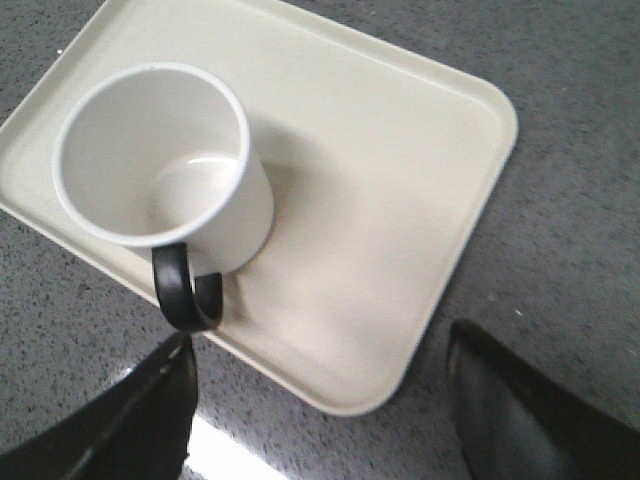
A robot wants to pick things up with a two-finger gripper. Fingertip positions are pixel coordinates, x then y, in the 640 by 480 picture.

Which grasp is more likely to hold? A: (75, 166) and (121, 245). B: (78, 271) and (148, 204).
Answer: B

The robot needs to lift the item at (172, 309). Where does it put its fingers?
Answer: [[149, 279], [277, 155]]

